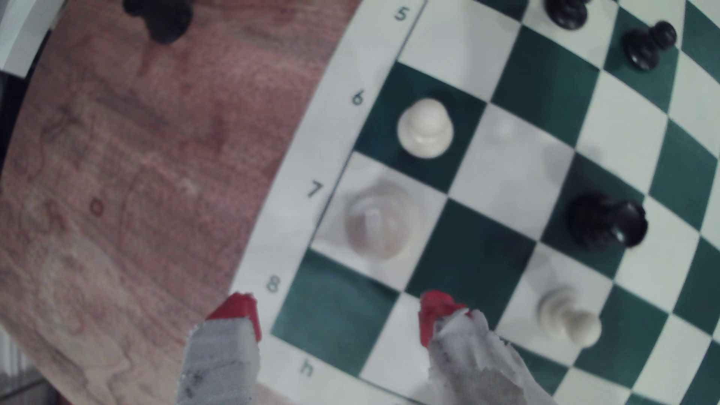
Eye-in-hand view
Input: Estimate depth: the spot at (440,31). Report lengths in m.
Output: 0.158 m
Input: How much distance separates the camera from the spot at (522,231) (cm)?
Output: 16.1 cm
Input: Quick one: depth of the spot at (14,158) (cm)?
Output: 16.8 cm
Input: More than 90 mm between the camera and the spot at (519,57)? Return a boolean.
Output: true
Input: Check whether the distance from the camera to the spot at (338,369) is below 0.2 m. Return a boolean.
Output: true
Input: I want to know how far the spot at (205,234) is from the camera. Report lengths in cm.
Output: 16.6 cm
